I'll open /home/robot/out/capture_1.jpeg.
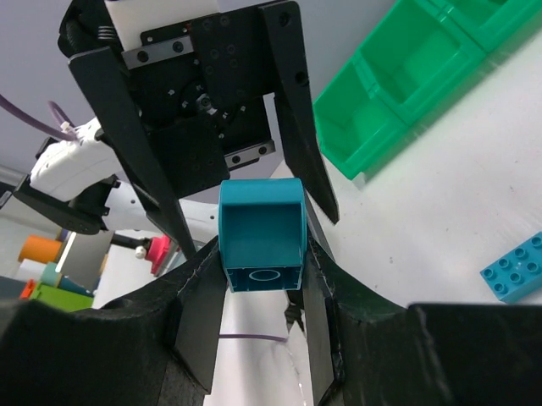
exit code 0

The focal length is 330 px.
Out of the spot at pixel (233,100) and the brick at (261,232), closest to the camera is the brick at (261,232).
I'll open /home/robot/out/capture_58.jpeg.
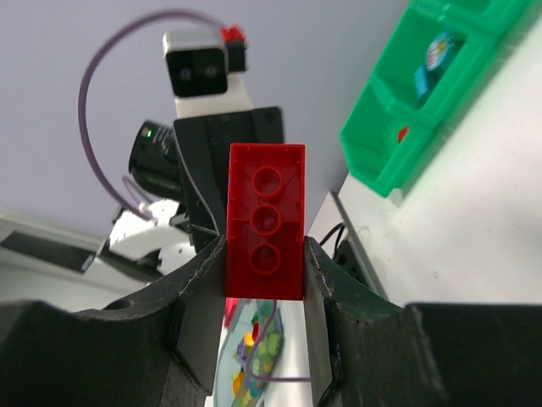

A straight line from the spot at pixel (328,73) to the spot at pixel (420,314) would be 72.6 cm long.
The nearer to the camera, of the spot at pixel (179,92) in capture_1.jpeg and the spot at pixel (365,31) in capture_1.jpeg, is the spot at pixel (179,92) in capture_1.jpeg.
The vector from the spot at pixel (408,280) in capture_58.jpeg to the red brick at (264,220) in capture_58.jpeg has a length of 36.1 cm.
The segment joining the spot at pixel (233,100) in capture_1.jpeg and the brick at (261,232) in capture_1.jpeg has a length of 10.4 cm.
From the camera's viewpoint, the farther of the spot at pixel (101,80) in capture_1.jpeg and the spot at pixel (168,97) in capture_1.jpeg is the spot at pixel (168,97) in capture_1.jpeg.
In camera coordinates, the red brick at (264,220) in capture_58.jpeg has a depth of 13.8 cm.
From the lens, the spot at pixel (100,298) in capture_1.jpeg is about 229.5 cm away.
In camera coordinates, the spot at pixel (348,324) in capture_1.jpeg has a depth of 4.6 cm.
